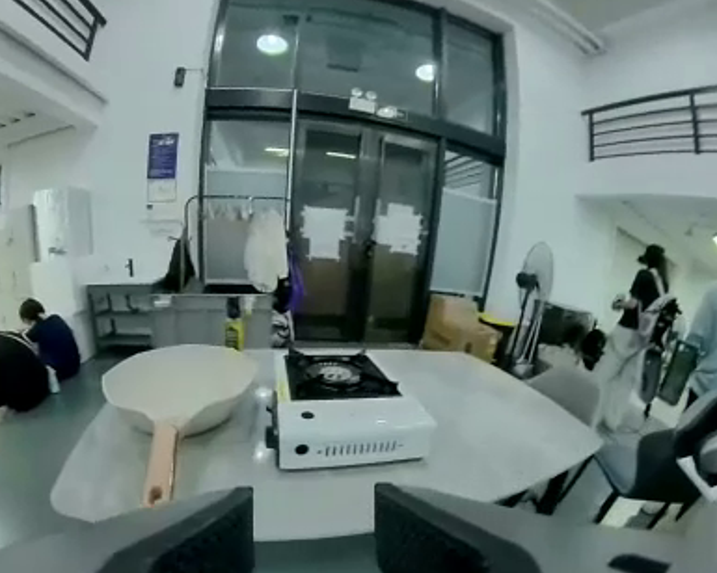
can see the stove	True
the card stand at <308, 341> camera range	Not visible
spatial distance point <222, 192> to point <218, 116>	84 cm
